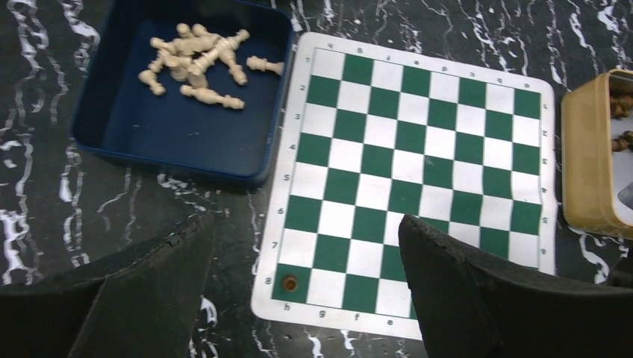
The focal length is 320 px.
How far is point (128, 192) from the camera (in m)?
0.338
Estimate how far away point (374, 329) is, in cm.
33.5
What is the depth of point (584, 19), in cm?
44.3
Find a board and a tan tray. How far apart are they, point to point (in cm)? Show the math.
Board: at (418, 134), depth ≈ 38.2 cm
Tan tray: at (596, 168), depth ≈ 34.9 cm
Gap in the image plane ≈ 19.0 cm
Depth gap = 38.2 - 34.9 = 3.3 cm
Distance = √(gap in the image plane² + depth gap²) = √(19.0² + 3.3²) = 19.3 cm
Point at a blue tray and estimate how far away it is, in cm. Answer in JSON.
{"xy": [177, 134], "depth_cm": 35.3}
